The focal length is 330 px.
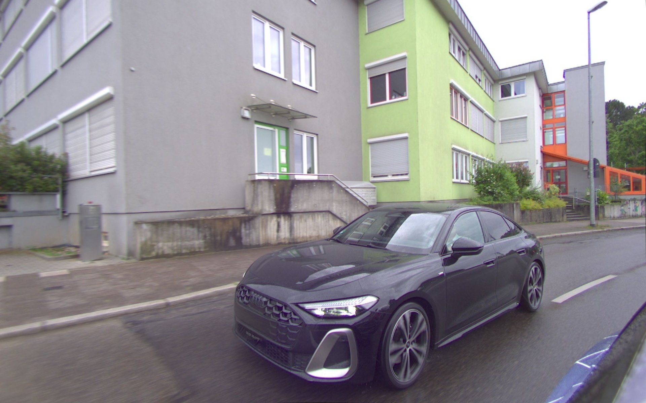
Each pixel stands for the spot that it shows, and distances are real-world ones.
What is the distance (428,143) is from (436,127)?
1.34 meters

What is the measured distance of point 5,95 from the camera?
14.7 metres

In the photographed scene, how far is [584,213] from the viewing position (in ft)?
70.0

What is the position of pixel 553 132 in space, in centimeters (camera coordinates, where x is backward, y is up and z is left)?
(-2920, 546, -2051)

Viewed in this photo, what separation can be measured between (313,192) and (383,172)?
5378mm

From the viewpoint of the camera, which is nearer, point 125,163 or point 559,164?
point 125,163

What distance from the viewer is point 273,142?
1082 centimetres

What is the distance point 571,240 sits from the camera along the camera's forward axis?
11.6m

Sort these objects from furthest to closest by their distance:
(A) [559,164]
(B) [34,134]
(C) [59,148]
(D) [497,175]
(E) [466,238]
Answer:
(A) [559,164] → (D) [497,175] → (B) [34,134] → (C) [59,148] → (E) [466,238]

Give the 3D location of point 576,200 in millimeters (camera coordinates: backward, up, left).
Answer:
(-21941, -184, -16947)

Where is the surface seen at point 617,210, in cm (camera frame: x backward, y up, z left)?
(-2126, -79, -1901)

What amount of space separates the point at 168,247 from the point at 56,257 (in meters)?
2.23

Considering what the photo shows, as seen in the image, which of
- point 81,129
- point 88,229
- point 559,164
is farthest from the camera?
point 559,164

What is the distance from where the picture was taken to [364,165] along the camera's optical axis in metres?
15.0

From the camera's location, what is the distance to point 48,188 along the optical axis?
910cm

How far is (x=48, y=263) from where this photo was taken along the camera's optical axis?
6711 millimetres

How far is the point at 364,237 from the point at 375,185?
9.51 m

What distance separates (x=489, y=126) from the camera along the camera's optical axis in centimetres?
2398

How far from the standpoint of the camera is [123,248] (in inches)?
287

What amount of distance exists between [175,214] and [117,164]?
5.34 feet

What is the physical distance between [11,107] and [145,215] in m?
11.1

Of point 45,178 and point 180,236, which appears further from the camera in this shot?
point 45,178
